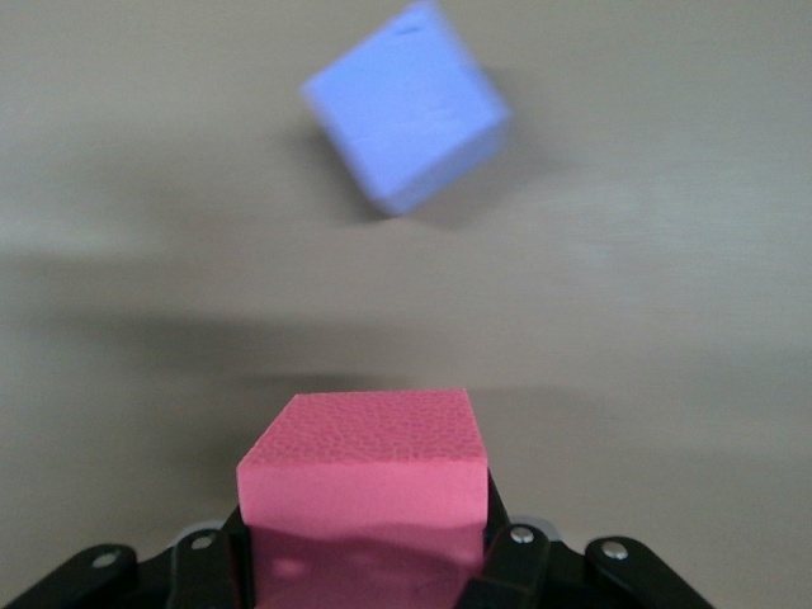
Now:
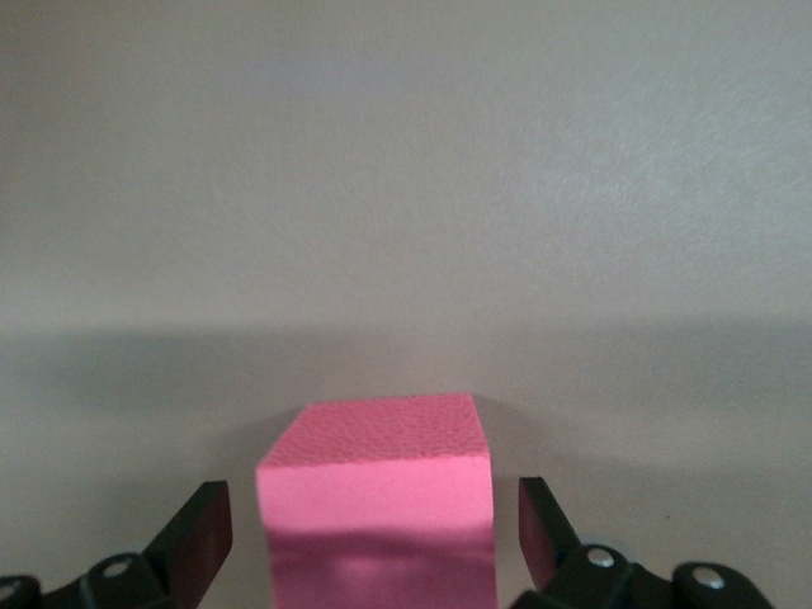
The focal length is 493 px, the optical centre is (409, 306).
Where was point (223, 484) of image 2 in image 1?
on the gripper
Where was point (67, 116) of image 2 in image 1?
out of view
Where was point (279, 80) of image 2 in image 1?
[69, 337]
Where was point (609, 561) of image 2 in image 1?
on the gripper
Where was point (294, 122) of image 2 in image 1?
[77, 363]
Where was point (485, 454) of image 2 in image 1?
moved
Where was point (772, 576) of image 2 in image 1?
out of view
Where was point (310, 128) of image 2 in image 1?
[86, 368]
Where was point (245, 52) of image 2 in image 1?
[50, 319]
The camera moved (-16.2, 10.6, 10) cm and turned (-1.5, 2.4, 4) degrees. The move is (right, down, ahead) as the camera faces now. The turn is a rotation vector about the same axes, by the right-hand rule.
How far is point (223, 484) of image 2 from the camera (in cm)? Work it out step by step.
Match in image 1: it moves with the camera, so can't triangulate
Estimated depth ≈ 14.5 cm
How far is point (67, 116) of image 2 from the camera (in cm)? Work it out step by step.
Match in image 1: out of view, so can't triangulate
Estimated depth ≈ 18.0 cm
